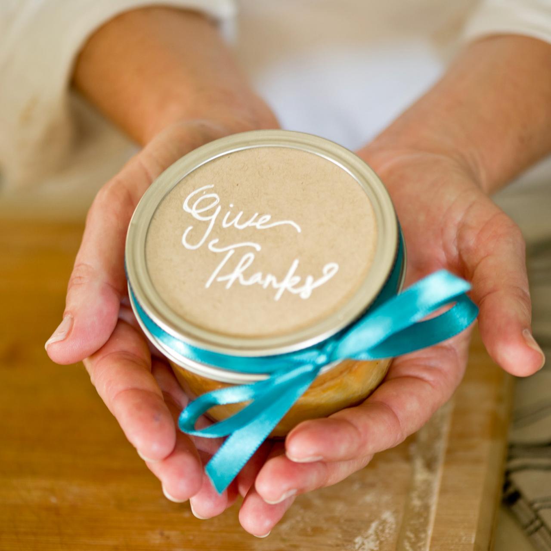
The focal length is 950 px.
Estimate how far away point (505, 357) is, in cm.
29.8
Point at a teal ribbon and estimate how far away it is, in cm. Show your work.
Position in the image: (307, 363)
Opposite edges: (180, 427), (469, 286)
Size in the image = sqrt((469 - 180)^2 + (427 - 286)^2) = 322 px
Actual size ≈ 10.0 cm
Depth = focal length * actual size / size in the image = 950 * 10.0 / 322 = 29.5 cm
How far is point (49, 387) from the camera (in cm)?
40.0
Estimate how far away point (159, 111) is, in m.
0.417
